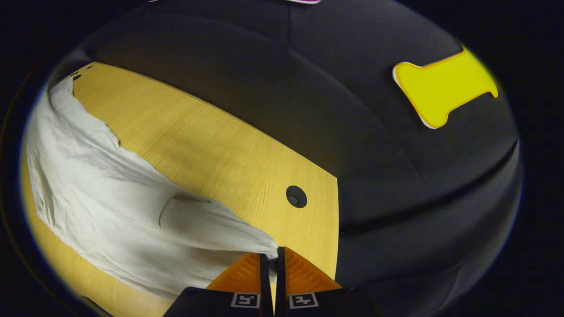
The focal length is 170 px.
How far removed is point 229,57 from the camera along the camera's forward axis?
230 millimetres

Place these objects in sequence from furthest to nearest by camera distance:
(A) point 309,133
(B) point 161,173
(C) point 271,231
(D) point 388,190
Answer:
(D) point 388,190, (A) point 309,133, (C) point 271,231, (B) point 161,173

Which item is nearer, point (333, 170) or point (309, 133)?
point (309, 133)

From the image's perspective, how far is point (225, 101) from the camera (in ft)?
1.088

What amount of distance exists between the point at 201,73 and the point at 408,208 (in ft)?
2.286

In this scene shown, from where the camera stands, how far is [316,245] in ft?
1.004

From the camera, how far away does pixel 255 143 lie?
0.393 m

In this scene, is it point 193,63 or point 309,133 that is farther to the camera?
point 309,133

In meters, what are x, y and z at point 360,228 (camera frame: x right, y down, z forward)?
(0.293, 0.281, 0.522)

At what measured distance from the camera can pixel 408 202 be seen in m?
0.416

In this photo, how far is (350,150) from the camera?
1.241ft

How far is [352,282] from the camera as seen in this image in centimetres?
47.8

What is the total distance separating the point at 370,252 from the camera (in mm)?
463

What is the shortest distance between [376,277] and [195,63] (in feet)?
3.005

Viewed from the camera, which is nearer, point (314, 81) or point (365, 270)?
point (314, 81)

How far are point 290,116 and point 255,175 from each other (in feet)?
0.503

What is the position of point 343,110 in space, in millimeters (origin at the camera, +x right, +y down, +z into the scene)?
(113, -101, 288)

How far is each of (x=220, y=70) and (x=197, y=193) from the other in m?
0.251

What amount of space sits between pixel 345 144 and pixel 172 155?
356 millimetres

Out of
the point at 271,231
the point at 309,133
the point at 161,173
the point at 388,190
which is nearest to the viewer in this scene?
the point at 161,173

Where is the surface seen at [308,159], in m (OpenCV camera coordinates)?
(0.071, 0.001, 0.454)

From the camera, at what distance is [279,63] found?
9.19 inches

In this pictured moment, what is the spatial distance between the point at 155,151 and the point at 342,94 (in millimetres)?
340
